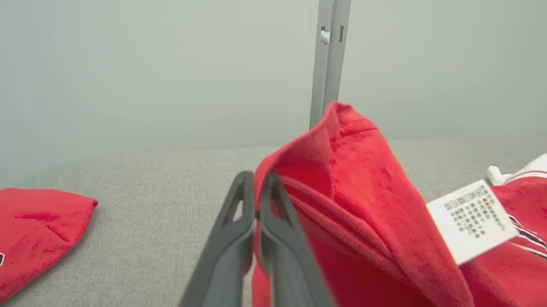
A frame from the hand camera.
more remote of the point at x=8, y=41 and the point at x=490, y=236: point at x=8, y=41
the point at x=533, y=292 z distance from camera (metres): 0.141
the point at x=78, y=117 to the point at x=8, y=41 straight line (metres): 0.204
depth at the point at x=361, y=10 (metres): 0.714
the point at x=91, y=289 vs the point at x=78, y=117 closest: point at x=91, y=289
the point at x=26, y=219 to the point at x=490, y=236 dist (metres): 0.339
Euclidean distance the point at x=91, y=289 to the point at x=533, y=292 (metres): 0.288
